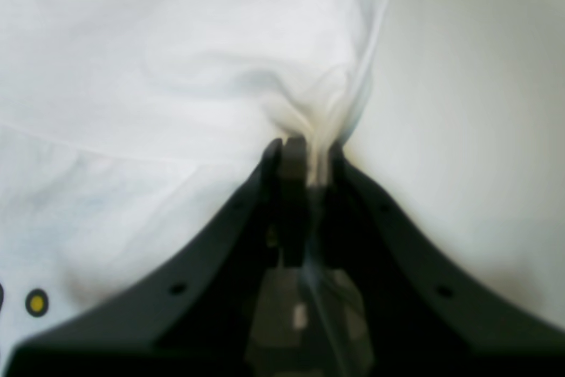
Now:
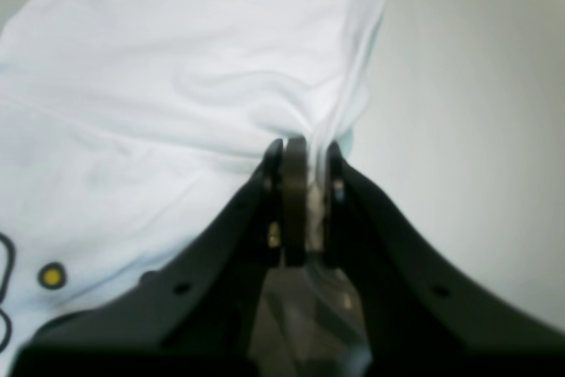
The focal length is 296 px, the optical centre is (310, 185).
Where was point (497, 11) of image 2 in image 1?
out of view
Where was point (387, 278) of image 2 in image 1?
on the gripper
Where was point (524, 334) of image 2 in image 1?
on the gripper
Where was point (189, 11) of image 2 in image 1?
out of view
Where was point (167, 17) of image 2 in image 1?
out of view
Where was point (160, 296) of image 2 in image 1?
on the gripper
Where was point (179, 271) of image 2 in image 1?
on the gripper
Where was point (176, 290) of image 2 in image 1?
on the gripper
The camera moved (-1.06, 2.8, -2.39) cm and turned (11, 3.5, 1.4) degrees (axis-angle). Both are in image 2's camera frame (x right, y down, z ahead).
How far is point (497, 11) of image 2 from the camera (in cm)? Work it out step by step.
Match in image 1: out of view, so can't triangulate
Depth: about 15.9 cm
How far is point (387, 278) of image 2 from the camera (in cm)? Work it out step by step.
Match in image 1: it moves with the camera, so can't triangulate
Depth: about 6.8 cm
